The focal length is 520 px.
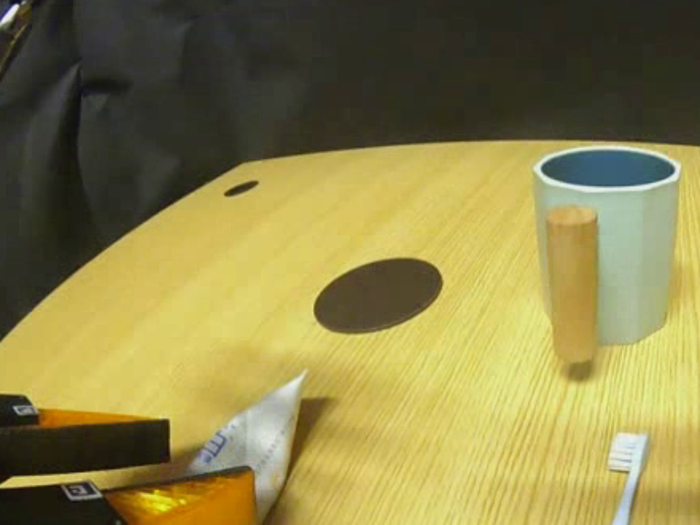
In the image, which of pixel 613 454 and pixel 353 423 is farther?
pixel 353 423

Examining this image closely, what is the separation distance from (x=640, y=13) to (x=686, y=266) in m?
0.336

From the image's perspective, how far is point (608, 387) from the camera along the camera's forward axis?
212mm

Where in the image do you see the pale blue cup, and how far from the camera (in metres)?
(616, 237), 0.205 metres

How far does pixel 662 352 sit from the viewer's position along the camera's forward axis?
21.9 cm

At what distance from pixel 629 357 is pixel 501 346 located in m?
0.070

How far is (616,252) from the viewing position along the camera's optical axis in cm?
20.9

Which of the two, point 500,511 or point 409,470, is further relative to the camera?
point 409,470

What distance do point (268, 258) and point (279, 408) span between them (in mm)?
243

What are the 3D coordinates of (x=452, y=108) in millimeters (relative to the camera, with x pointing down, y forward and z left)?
(-219, 617, -112)

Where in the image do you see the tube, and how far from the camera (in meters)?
(248, 444), 0.234 meters

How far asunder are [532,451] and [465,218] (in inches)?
10.44

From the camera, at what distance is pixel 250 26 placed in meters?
0.668

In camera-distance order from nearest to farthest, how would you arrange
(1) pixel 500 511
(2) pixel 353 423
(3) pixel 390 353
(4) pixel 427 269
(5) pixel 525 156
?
1. (1) pixel 500 511
2. (2) pixel 353 423
3. (3) pixel 390 353
4. (4) pixel 427 269
5. (5) pixel 525 156

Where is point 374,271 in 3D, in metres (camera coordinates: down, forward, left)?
(0.007, 0.381, -0.018)

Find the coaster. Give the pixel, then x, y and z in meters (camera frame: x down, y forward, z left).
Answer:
(377, 295), at (0.025, 0.351, -0.019)

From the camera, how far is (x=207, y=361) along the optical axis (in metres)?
0.351

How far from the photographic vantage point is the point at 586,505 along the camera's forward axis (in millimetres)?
161

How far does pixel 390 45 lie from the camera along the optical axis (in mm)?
598

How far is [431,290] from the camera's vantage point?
0.334 metres
